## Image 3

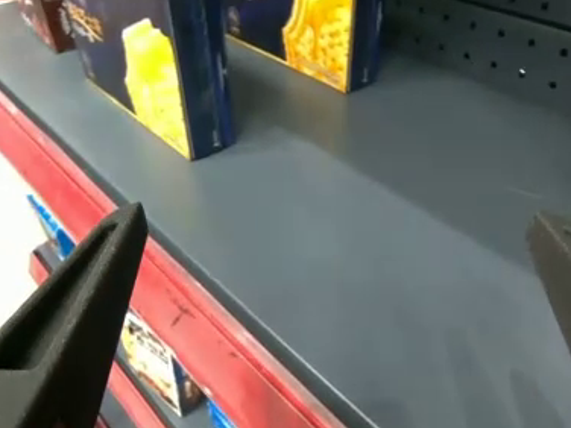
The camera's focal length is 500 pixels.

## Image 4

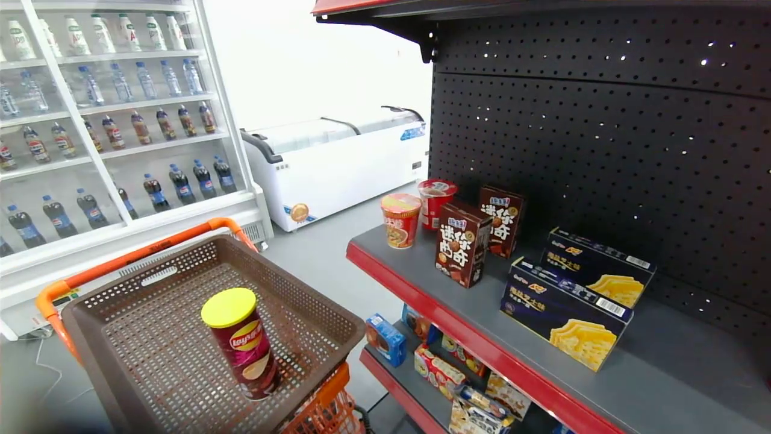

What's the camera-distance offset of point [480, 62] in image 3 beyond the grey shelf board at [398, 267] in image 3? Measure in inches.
5.8
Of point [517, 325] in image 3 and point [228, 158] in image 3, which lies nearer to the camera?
point [517, 325] in image 3
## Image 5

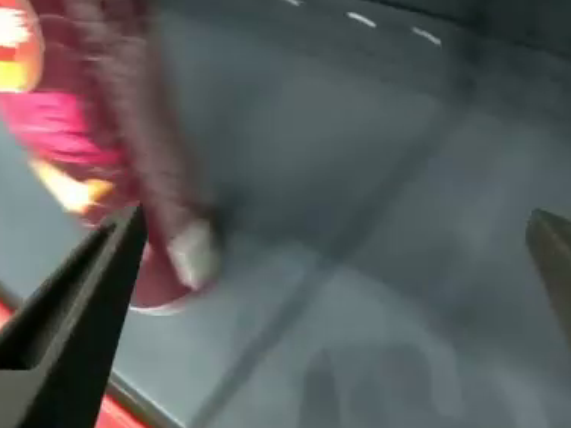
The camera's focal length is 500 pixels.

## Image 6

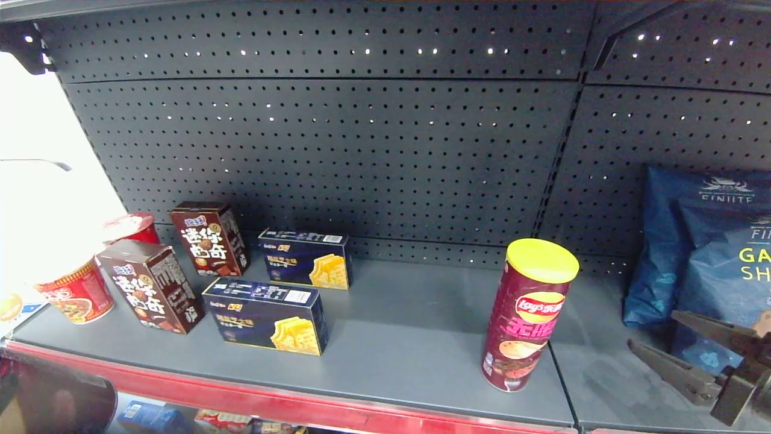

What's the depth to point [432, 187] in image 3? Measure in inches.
12.4
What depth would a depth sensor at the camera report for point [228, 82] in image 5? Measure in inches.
17.3
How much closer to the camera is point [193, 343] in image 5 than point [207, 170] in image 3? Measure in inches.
2.5
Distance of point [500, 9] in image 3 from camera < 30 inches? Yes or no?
yes
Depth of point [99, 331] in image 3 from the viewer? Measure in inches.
3.7
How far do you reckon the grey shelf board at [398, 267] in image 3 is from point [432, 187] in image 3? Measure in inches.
2.9
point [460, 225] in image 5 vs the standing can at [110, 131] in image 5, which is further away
point [460, 225] in image 5
